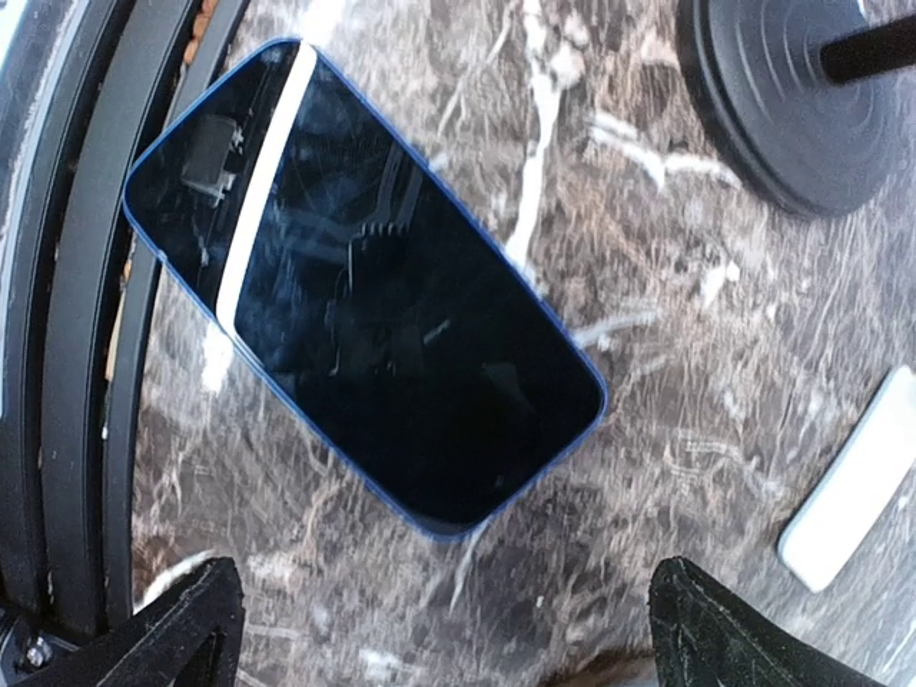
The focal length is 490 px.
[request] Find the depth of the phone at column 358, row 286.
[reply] Close to 5.1 in.
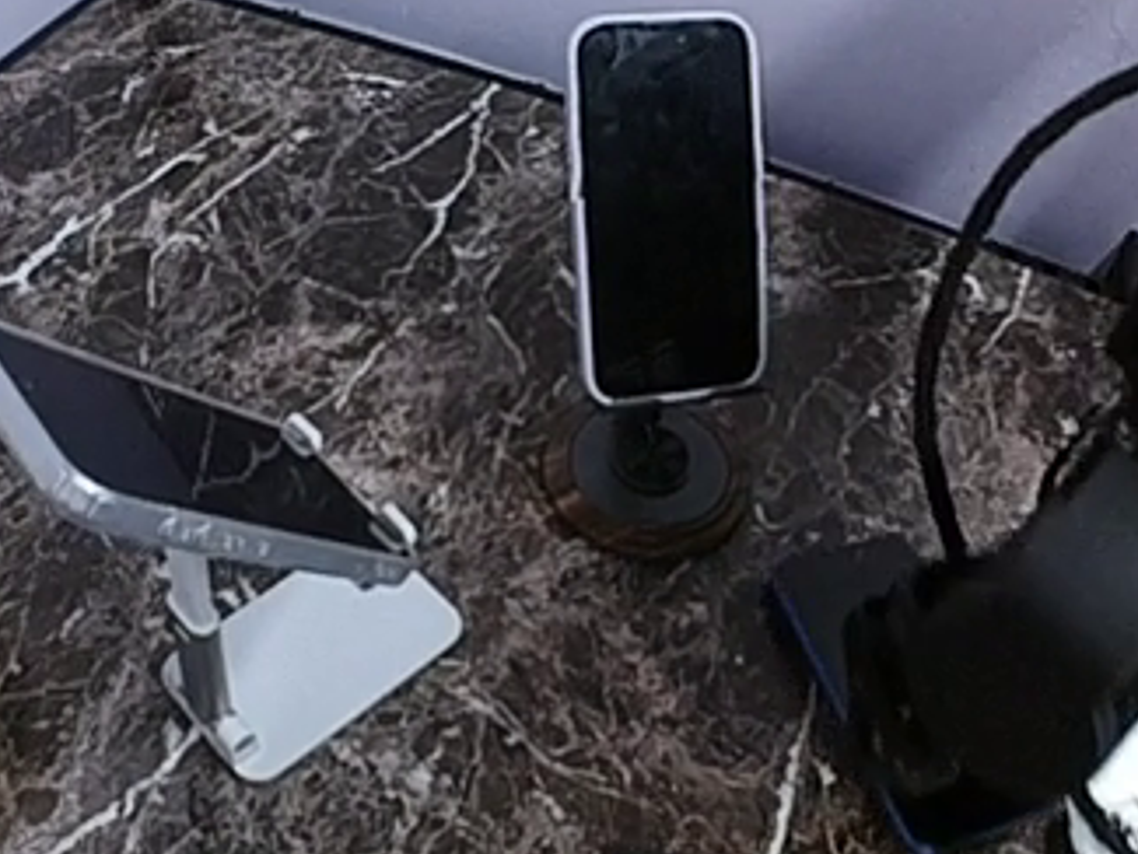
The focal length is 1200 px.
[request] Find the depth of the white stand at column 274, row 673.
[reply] Close to 17.4 in.
